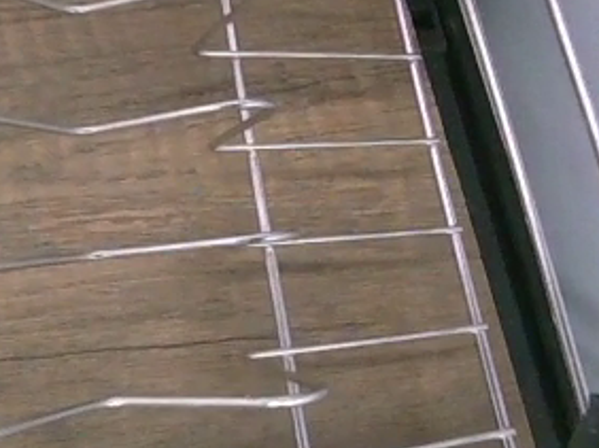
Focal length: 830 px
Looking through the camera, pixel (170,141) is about 0.27 m away.
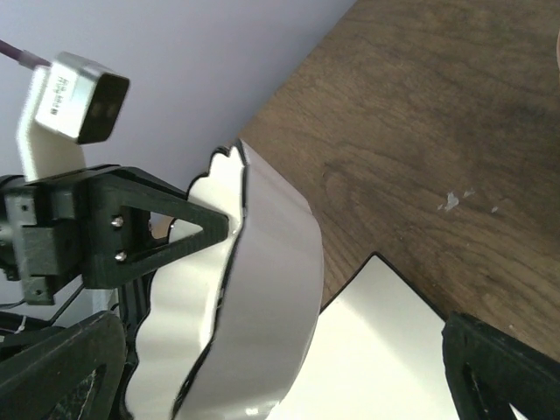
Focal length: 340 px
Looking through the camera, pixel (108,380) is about 0.09 m away.
